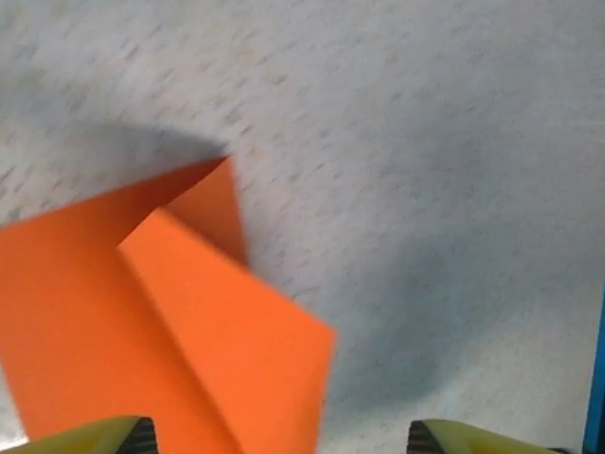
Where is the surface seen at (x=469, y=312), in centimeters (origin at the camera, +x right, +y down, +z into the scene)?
(10.6, 5.5, 37.2)

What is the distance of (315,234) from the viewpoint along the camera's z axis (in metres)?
0.250

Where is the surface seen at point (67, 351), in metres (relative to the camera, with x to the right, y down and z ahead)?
(-0.072, 0.038, 0.172)

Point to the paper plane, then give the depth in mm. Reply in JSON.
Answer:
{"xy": [156, 337], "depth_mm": 195}

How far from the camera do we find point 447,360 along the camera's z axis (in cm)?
35.9

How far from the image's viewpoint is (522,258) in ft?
1.387

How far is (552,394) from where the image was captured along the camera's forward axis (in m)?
0.517

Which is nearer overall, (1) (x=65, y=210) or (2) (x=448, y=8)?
(1) (x=65, y=210)

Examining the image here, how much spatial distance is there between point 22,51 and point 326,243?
14.6 centimetres

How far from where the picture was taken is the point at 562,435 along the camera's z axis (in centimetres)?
55.7

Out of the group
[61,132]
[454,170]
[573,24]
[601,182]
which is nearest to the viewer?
[61,132]

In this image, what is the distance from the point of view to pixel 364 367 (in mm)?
293

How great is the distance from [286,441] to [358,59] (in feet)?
0.532

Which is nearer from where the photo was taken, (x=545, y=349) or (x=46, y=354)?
(x=46, y=354)

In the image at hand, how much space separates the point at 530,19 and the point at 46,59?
1.056ft

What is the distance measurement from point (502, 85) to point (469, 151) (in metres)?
0.053

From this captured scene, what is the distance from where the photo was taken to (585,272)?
1.752ft

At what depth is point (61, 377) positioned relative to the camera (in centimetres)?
17.2
